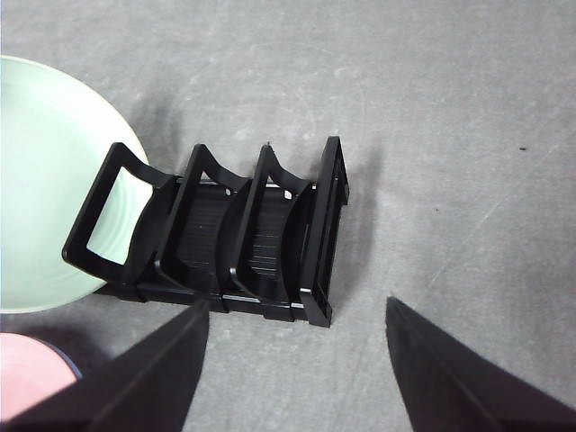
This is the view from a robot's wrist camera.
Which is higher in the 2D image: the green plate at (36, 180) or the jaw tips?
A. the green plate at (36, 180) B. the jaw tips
A
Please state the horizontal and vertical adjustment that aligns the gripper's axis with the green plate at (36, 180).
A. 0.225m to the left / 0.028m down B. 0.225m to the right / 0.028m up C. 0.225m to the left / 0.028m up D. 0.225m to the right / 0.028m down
A
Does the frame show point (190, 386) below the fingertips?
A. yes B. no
A
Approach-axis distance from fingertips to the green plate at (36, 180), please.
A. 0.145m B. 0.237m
B
